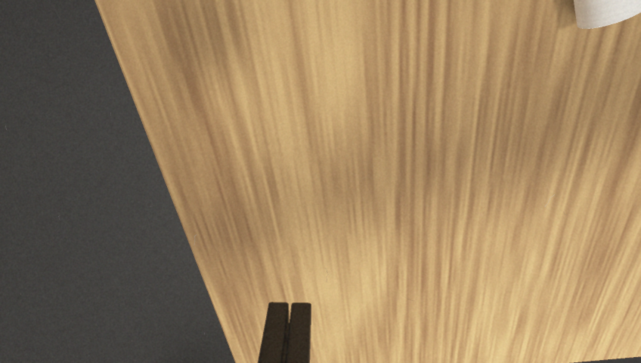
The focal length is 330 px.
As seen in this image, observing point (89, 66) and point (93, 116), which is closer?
point (89, 66)

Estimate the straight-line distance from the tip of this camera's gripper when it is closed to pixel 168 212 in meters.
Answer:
0.930

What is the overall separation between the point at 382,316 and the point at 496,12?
9.00 inches

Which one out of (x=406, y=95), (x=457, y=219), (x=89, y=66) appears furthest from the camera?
(x=89, y=66)

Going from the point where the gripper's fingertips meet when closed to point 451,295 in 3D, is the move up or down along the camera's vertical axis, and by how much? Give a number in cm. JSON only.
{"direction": "down", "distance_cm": 3.8}

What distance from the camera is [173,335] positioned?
1.206 m

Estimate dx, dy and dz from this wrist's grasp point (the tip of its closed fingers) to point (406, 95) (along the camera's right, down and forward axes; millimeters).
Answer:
(62, -103, 57)

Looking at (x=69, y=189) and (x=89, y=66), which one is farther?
(x=69, y=189)

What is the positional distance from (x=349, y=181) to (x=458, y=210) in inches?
3.09

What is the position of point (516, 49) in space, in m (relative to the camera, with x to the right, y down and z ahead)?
(0.105, -0.072, 0.178)

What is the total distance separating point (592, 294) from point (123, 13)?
377mm

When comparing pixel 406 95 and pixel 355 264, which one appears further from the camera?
pixel 355 264

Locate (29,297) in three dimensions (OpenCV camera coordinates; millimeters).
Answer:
(-976, 392, 1109)

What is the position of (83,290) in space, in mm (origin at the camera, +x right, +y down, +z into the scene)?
(-787, 363, 1097)

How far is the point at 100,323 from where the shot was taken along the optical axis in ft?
3.846

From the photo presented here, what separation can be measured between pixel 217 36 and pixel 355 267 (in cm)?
17.9

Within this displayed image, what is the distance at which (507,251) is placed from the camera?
24.3 centimetres

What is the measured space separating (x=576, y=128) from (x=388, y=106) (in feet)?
0.382

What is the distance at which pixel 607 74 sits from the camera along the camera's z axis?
185 mm

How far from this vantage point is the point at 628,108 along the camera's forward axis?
19.4 centimetres

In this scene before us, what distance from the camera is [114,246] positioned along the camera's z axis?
3.321 ft

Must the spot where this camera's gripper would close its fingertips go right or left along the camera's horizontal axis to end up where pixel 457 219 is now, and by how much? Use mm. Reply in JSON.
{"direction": "right", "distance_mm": 107}

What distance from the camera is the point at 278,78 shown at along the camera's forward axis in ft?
0.601

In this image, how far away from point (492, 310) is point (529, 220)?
0.090 m

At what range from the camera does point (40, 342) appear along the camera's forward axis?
47.81 inches

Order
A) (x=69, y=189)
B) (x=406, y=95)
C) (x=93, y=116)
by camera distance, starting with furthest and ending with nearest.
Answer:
1. (x=69, y=189)
2. (x=93, y=116)
3. (x=406, y=95)

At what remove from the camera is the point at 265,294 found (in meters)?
0.261
